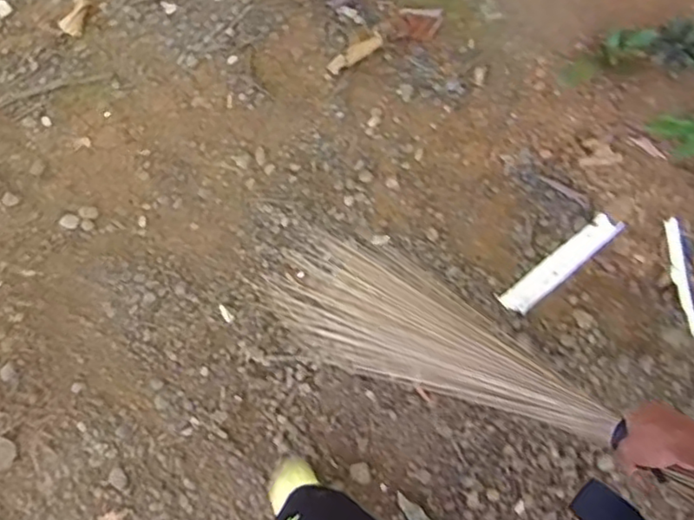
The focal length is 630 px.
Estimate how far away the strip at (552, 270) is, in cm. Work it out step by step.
Endpoints: (507, 309), (613, 221)
Actual size ≈ 35.8 cm
Apparent size = √((613 - 507)² + (309 - 221)²) = 138 px
Distance from the camera = focal length · actual size / apparent size = 630 · 35.8 / 138 = 163.4 cm
